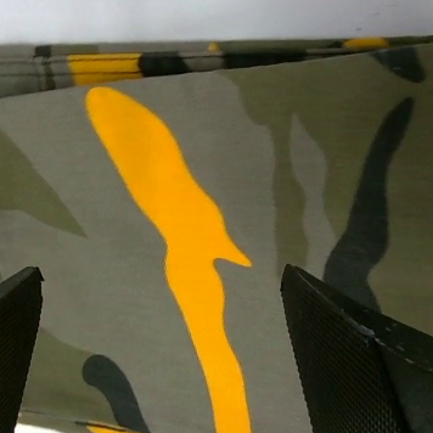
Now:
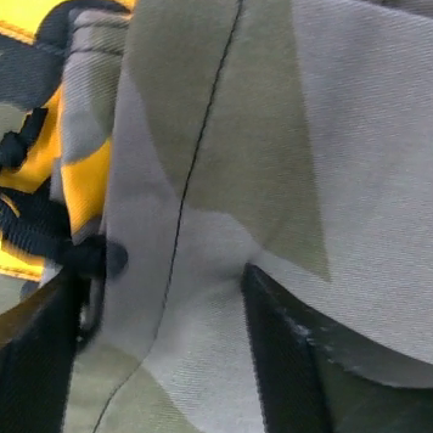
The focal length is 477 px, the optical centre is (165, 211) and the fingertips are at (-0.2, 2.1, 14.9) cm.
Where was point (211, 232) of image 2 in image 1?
[14, 222]
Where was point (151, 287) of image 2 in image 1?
out of view
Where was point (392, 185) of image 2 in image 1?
[79, 170]
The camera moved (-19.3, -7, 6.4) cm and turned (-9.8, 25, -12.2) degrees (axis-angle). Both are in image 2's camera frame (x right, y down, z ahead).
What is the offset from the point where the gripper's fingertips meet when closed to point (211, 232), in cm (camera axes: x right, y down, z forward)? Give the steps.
Match in image 1: (14, 222)
Lens distortion: small
Without the rotation = (14, 222) rotated by (9.8, -25, 12.2) degrees = (-266, 60)
Disparity in x = -266 − 211 = -477 px
Pixels from centre = -266 − 165 = -431 px
Depth = (focal length × move right − pixels from centre × move ahead) / disparity = (477 × (-19.3) − (-431) × 6.4) / (-477) = (-9206.1 − (-2758.4)) / (-477) = -6447.7 / (-477) = 13.5 cm
Right of the camera = (x − centre x) × depth / focal length = (211 − 165) × 13.5 / 477 = 1.3 cm
Down from the camera = (y − centre y) × depth / focal length = (232 − 211) × 13.5 / 477 = 0.6 cm
Offset = (right, down, depth) − fingertips = (1.3, 0.6, 13.5) − (-0.2, 2.1, 14.9) = (1.5, -1.5, -1.4) cm
Would closing now pinch that exact spot? no
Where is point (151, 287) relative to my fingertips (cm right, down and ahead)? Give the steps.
Match in image 1: out of view, so can't triangulate
Estimated depth ≈ 13.7 cm
Right of the camera = (x − centre x) × depth / focal length = (151 − 165) × 13.7 / 477 = -0.4 cm
Down from the camera = (y − centre y) × depth / focal length = (287 − 211) × 13.7 / 477 = 2.2 cm
Offset = (right, down, depth) − fingertips = (-0.4, 2.2, 13.7) − (-0.2, 2.1, 14.9) = (-0.2, 0.1, -1.2) cm
Would closing now pinch that exact spot? yes
